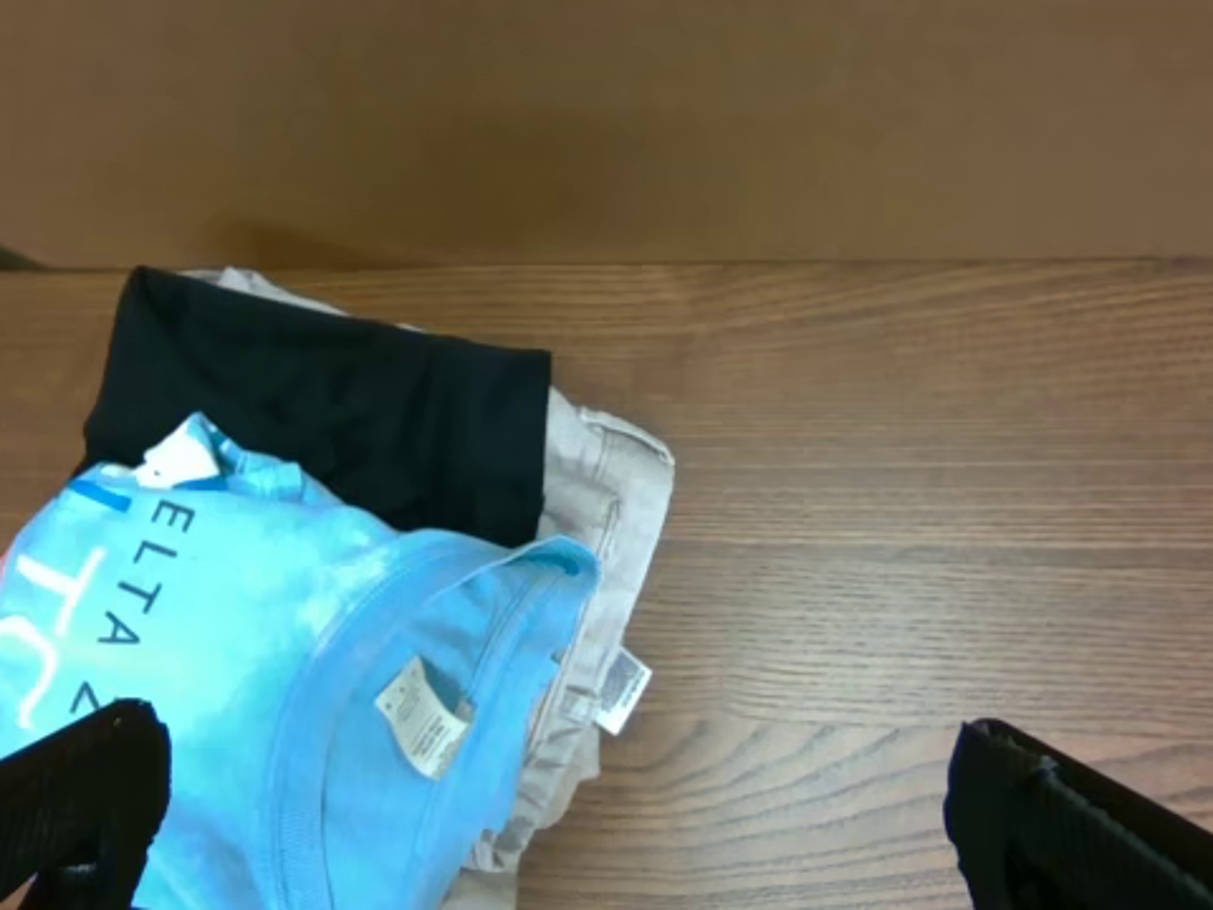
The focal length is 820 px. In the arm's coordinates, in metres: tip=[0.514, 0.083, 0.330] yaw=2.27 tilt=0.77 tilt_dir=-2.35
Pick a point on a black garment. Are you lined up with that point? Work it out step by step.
Black garment: pixel (400, 408)
Where the gripper would land if lowered straight down: (616, 728)
Offset right in the image ≈ -0.094 m
Offset up in the image ≈ 0.137 m
Image right, in the arm's axes = (cos(yaw), sin(yaw)) = (cos(2.27), sin(2.27)) = (-0.644, 0.765)
Image up, in the arm's axes = (-sin(yaw), cos(yaw)) = (-0.765, -0.644)
Move = offset right * image right + offset up * image up = -0.094 * (-0.644, 0.765) + 0.137 * (-0.765, -0.644) = (-0.044, -0.160) m
Goal = tip + move = (0.514, 0.083) + (-0.044, -0.160) = (0.470, -0.077) m
Length of the move = sqrt((-0.044)^2 + (-0.160)^2) = 0.166 m
Lined up (within 0.02 m)? 0.166 >= 0.02, so no
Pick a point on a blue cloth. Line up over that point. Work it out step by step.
Blue cloth: pixel (221, 597)
Where the gripper would land if lowered straight down: (616, 728)
Offset right in the image ≈ -0.136 m
Offset up in the image ≈ 0.044 m
Image right, in the arm's axes = (cos(yaw), sin(yaw)) = (cos(2.27), sin(2.27)) = (-0.644, 0.765)
Image up, in the arm's axes = (-sin(yaw), cos(yaw)) = (-0.765, -0.644)
Move = offset right * image right + offset up * image up = -0.136 * (-0.644, 0.765) + 0.044 * (-0.765, -0.644) = (0.054, -0.132) m
Goal = tip + move = (0.514, 0.083) + (0.054, -0.132) = (0.568, -0.049) m
Length of the move = sqrt(0.054^2 + (-0.132)^2) = 0.143 m
Already lined up (within 0.02 m)? 0.143 >= 0.02, so no
